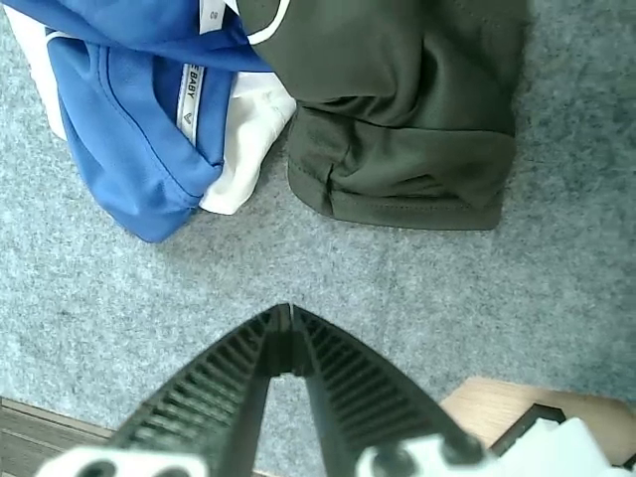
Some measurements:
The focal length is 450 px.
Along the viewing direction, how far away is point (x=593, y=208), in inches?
It's 8.4 inches away.
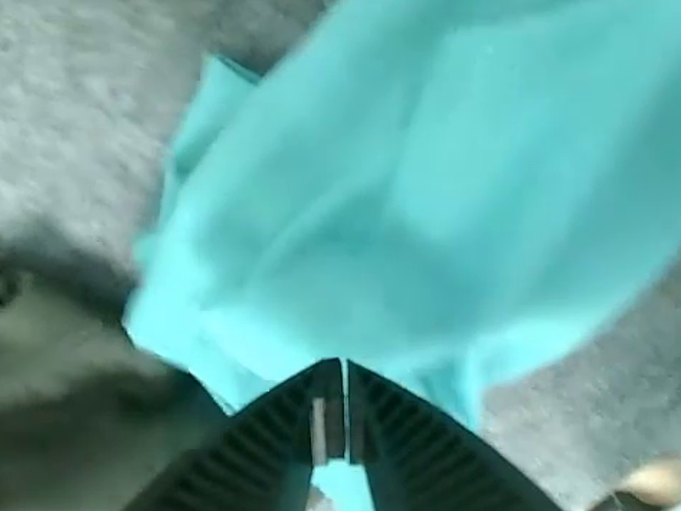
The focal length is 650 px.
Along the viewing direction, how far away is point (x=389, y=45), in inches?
It's 5.9 inches away.
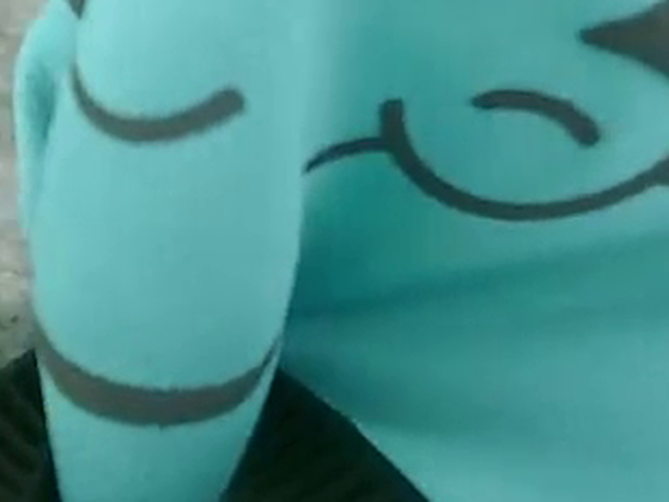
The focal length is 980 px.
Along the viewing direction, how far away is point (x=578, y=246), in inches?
It's 4.5 inches away.
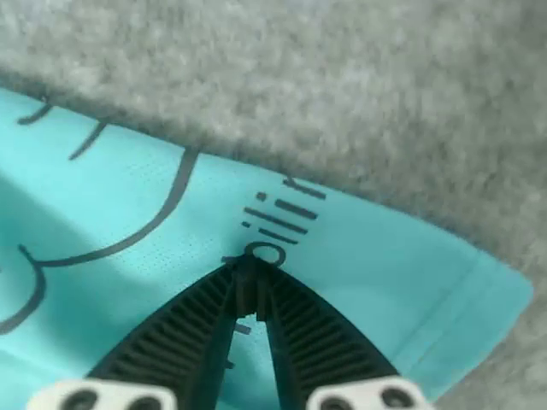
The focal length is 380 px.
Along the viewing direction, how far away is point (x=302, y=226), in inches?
It's 4.4 inches away.
